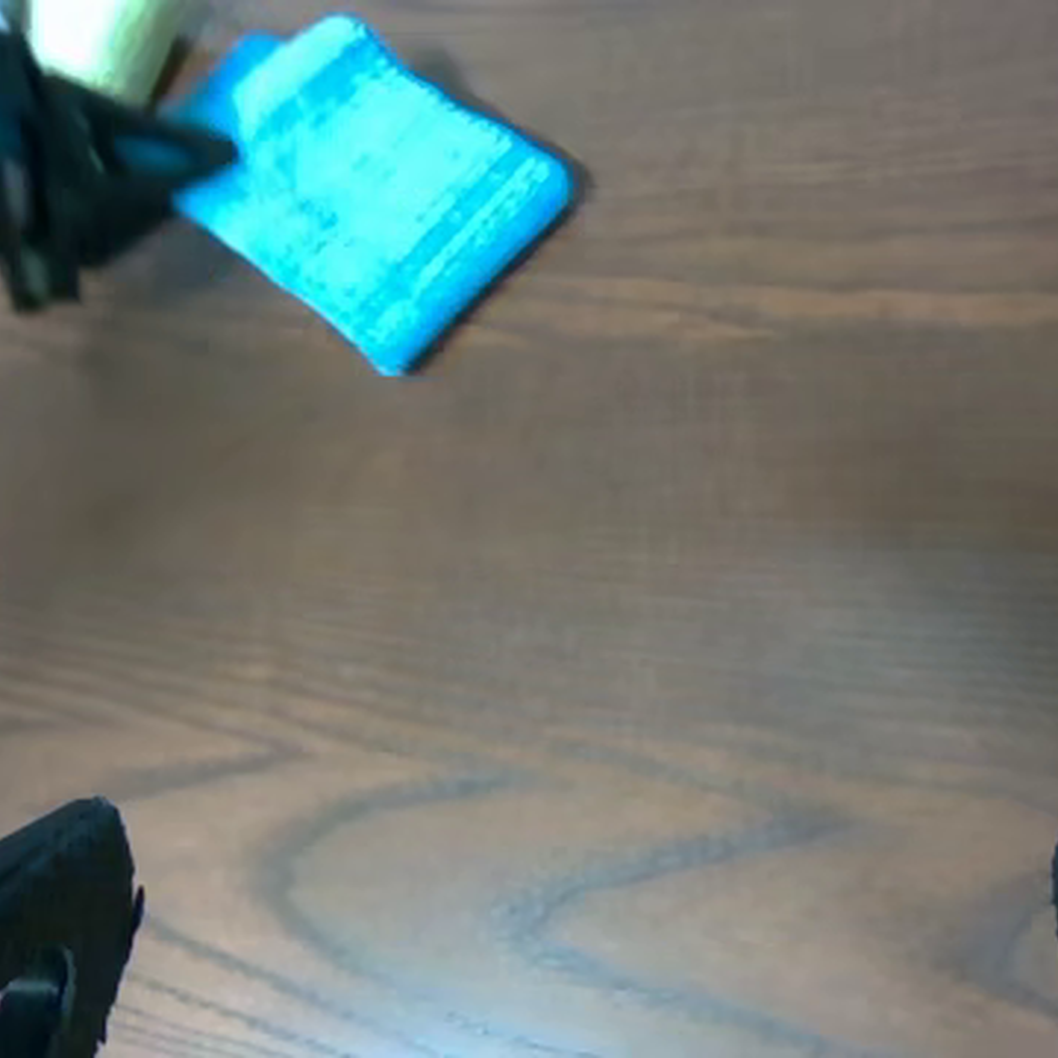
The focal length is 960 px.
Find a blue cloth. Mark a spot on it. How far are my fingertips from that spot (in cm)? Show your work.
Where the fingertips would meet: at (574, 875), depth ≈ 9.5 cm
Blue cloth: at (386, 195), depth ≈ 41.0 cm
Ahead = object depth - fingertip depth = 41.0 - 9.5 = 31.5 cm
Right of the fingertips ≈ -8.1 cm
Down from the fingertips ≈ -17.7 cm
Total distance = sqrt(ahead^2 + right^2 + down^2) = sqrt(31.5^2 + (-8.1)^2 + (-17.7)^2) = 37.0 cm
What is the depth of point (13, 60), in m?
0.34
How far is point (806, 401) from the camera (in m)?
0.36
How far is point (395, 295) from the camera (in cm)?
39.6
